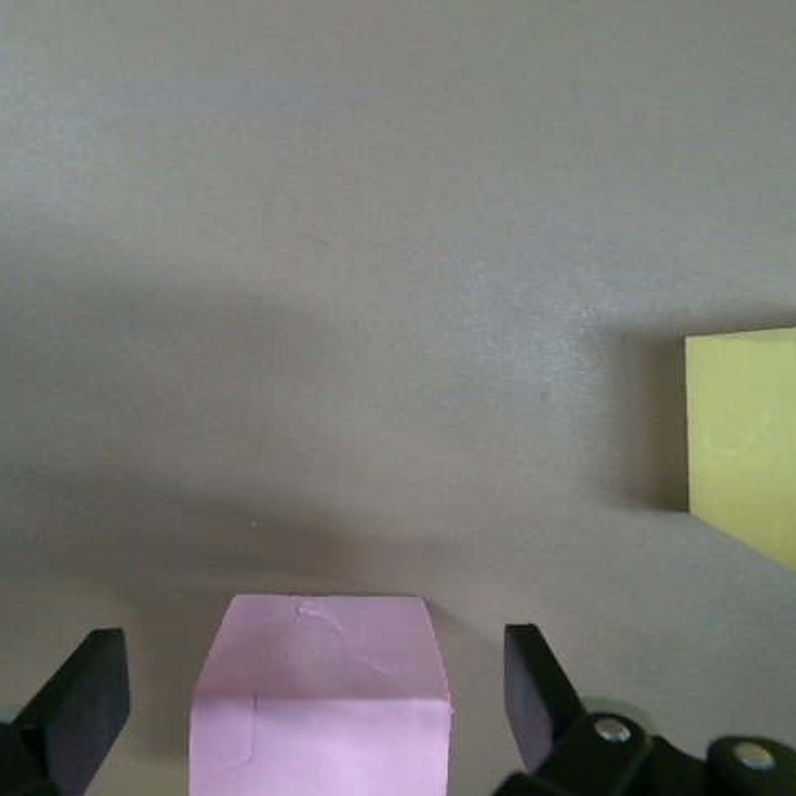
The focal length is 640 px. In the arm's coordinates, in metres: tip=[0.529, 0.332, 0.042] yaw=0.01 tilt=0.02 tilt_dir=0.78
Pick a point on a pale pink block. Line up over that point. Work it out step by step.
Pale pink block: pixel (320, 705)
Going straight down, the gripper lands at: (322, 568)
Gap right in the image ~ 0.002 m
Gap up in the image ~ -0.009 m
Image right, in the arm's axes = (cos(yaw), sin(yaw)) = (cos(0.01), sin(0.01)) = (1.000, 0.010)
Image up, in the arm's axes = (-sin(yaw), cos(yaw)) = (-0.010, 1.000)
Move = gap right * image right + gap up * image up = 0.002 * (1.000, 0.010) + (-0.009) * (-0.010, 1.000) = (0.002, -0.009) m
Goal = tip + move = (0.529, 0.332) + (0.002, -0.009) = (0.531, 0.323) m
Length of the move = sqrt(0.002**2 + (-0.009)**2) = 0.009 m
Lined up to begin with (within 0.02 m)? 0.009 < 0.02, so yes
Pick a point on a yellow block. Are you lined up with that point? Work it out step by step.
Yellow block: pixel (795, 448)
Going straight down, the gripper lands at: (322, 568)
Gap right in the image ~ 0.120 m
Gap up in the image ~ 0.047 m
Image right, in the arm's axes = (cos(yaw), sin(yaw)) = (cos(0.01), sin(0.01)) = (1.000, 0.010)
Image up, in the arm's axes = (-sin(yaw), cos(yaw)) = (-0.010, 1.000)
Move = gap right * image right + gap up * image up = 0.120 * (1.000, 0.010) + 0.047 * (-0.010, 1.000) = (0.120, 0.048) m
Goal = tip + move = (0.529, 0.332) + (0.120, 0.048) = (0.649, 0.380) m
Length of the move = sqrt(0.120**2 + 0.048**2) = 0.129 m
Lined up (within 0.02 m)? 0.129 >= 0.02, so no
